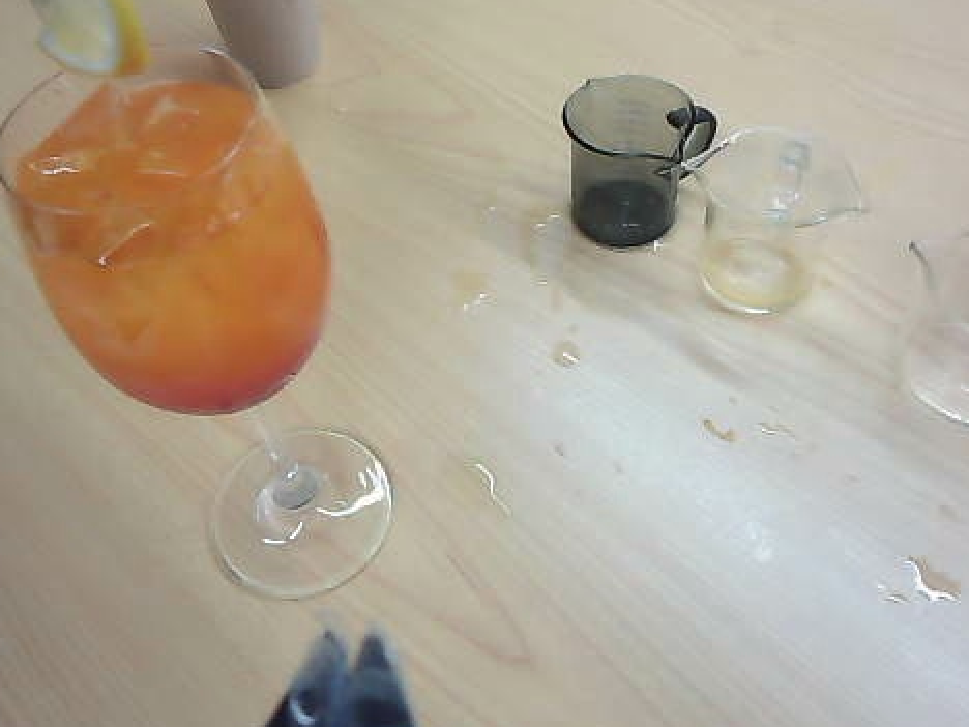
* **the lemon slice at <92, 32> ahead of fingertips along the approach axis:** 16.4 cm
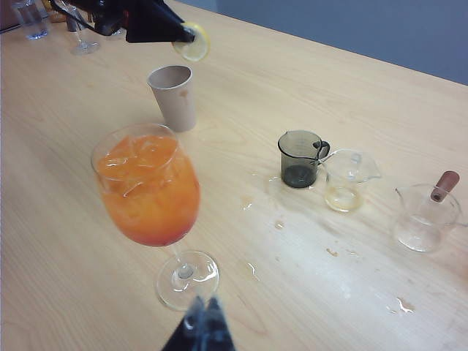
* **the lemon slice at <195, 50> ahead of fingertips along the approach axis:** 41.3 cm
